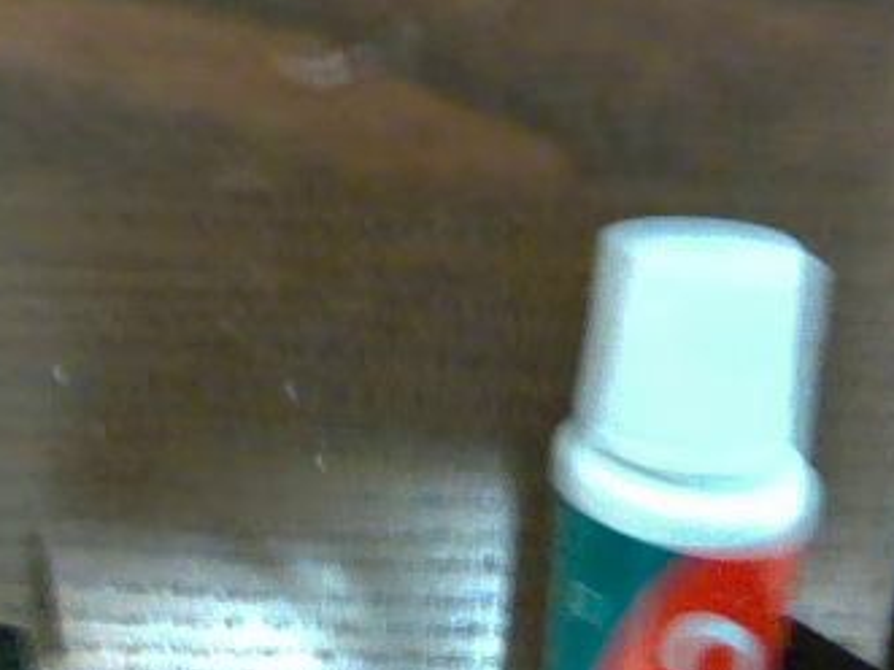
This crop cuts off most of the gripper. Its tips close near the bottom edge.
Question: gripper has to go right for the bottle?
Answer: Yes

Question: For the gripper to line up with the bottle, what vertical move in the gripper frame is needed? Measure in inches.
Answer: 0.9 in up

